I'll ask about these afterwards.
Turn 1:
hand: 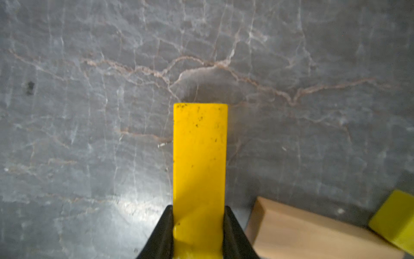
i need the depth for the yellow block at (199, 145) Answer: About 7.8 centimeters.
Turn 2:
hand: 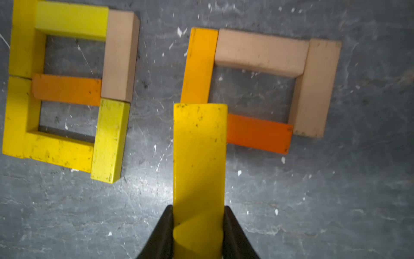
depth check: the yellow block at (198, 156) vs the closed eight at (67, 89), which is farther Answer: The closed eight.
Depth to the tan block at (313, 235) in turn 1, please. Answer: About 8.9 centimeters.
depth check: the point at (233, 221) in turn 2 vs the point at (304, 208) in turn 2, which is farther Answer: The point at (304, 208) in turn 2.
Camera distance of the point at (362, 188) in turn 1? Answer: About 9.9 centimeters.
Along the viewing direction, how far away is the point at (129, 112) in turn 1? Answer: About 9.5 centimeters.
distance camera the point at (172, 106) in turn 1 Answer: About 9.4 centimeters.
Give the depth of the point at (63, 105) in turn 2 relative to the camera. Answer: About 18.5 centimeters.
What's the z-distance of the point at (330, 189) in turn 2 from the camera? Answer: About 16.2 centimeters.
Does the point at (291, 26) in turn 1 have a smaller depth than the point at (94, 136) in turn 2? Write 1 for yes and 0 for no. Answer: 1
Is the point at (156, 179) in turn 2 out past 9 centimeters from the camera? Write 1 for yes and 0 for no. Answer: 1
